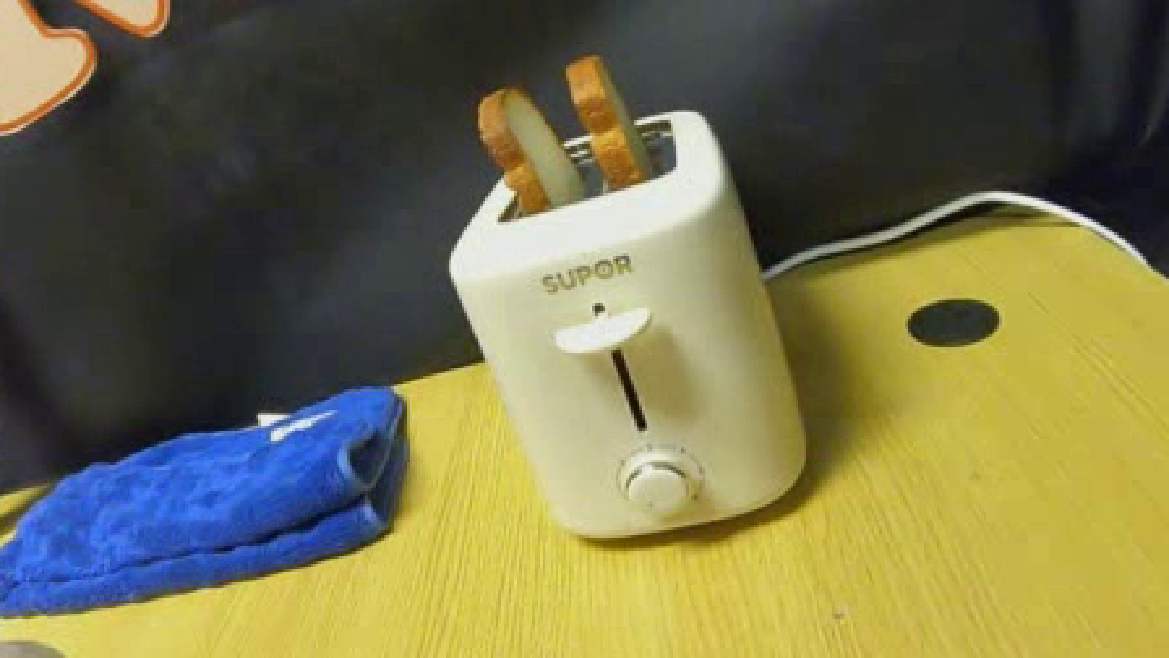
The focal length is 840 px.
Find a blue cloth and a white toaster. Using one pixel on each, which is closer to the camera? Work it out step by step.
Blue cloth: pixel (238, 502), depth ≈ 50.4 cm
White toaster: pixel (609, 285), depth ≈ 31.1 cm
Depths: 31.1 < 50.4
Closer: white toaster
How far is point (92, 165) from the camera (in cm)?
61.7
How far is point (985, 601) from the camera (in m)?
0.25
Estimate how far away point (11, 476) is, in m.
0.81
